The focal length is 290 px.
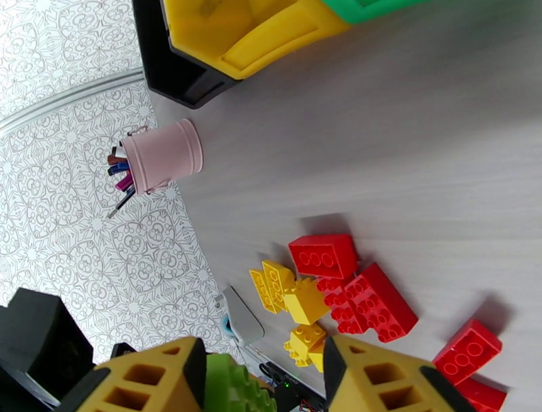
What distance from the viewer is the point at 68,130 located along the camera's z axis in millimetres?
552

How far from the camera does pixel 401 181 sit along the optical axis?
169 mm

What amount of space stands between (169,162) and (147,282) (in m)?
0.40

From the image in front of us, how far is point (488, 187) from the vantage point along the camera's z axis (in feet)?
0.39

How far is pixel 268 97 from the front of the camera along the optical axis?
0.25m

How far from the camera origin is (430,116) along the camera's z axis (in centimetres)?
13.4

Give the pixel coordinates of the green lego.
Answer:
(234, 387)

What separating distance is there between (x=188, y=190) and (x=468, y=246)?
50.7cm

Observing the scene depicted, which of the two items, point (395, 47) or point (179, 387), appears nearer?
point (179, 387)

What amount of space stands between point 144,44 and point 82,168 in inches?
17.80

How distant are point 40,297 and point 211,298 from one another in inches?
27.19

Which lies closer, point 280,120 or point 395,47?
point 395,47

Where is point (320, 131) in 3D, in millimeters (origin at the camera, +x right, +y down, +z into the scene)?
(40, -60, 212)

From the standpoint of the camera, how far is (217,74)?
22.0 cm

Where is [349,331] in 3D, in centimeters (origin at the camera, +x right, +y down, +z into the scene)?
(7.4, 11.2, 23.7)

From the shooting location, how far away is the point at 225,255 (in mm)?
514

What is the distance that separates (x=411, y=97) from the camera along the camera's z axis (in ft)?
0.46

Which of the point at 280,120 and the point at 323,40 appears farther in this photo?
the point at 280,120
